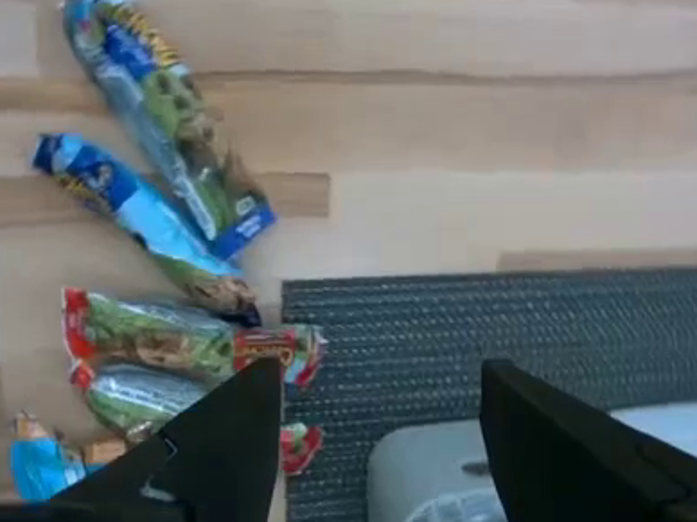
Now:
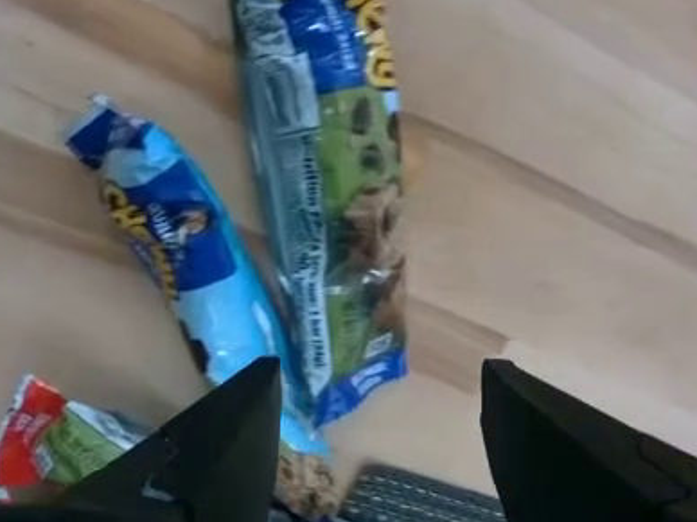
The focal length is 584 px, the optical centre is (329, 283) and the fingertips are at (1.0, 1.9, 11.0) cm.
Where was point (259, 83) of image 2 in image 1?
[111, 93]
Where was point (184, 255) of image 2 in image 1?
[108, 192]
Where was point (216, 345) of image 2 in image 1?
[147, 232]
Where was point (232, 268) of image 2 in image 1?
[135, 188]
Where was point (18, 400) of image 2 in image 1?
[64, 305]
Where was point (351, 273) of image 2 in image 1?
[201, 167]
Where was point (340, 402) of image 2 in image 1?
[235, 242]
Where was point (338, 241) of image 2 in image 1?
[183, 153]
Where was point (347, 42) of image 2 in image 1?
[141, 50]
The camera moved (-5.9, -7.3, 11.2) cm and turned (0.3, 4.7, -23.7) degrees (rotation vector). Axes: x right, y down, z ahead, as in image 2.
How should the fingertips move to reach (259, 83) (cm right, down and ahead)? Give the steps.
In image 1: (111, 93)
Lens distortion: small
Without the rotation = (111, 93) rotated by (-0.3, -4.7, 23.7) degrees = (155, 8)
Shift in x = 155 - 259 = -104 px
Pixels from centre = 155 - 329 = -174 px
Depth = (focal length × move right - pixels from centre × move ahead) / shift = (584 × (-5.9) - (-174) × 11.2) / (-104) = (-3445.6 - (-1948.8)) / (-104) = -1496.8 / (-104) = 14.4 cm
Right of the camera = (x - centre x) × depth / focal length = (259 - 329) × 14.4 / 584 = -1.7 cm
Down from the camera = (y - centre y) × depth / focal length = (83 - 283) × 14.4 / 584 = -4.9 cm
Offset = (right, down, depth) - fingertips = (-1.7, -4.9, 14.4) - (1.0, 1.9, 11.0) = (-2.7, -6.8, 3.4) cm
Between the fingers? no
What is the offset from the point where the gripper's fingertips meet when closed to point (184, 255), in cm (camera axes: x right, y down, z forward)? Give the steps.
In image 1: (108, 192)
Lens distortion: small
Without the rotation = (108, 192) rotated by (-0.3, -4.7, 23.7) degrees = (110, 99)
Shift in y = 99 - 255 = -156 px
Pixels from centre = 99 - 283 = -184 px
Depth = (focal length × move down - pixels from centre × move ahead) / shift = (584 × (-7.3) - (-184) × 11.2) / (-156) = (-4263.2 - (-2060.8)) / (-156) = -2202.4 / (-156) = 14.1 cm
Right of the camera = (x - centre x) × depth / focal length = (184 - 329) × 14.1 / 584 = -3.5 cm
Down from the camera = (y - centre y) × depth / focal length = (255 - 283) × 14.1 / 584 = -0.7 cm
Offset = (right, down, depth) - fingertips = (-3.5, -0.7, 14.1) - (1.0, 1.9, 11.0) = (-4.5, -2.6, 3.1) cm
Between the fingers? no
